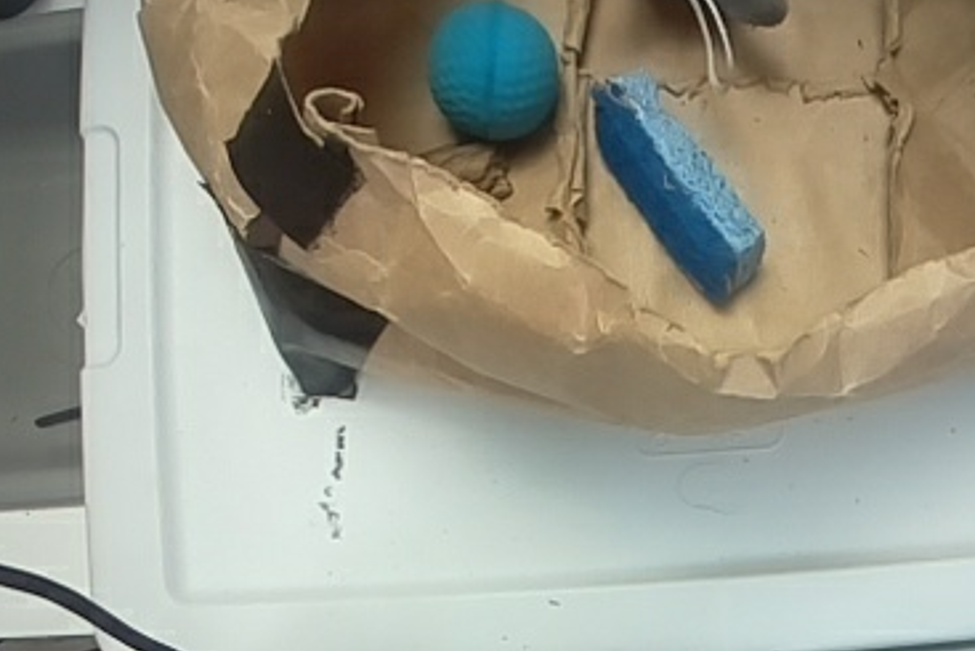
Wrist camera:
1. Can you tell whether the ball is broader than 2 cm?
yes
2. camera to the ball distance pls
Report lengths in cm. Leave out the unit.
27.2
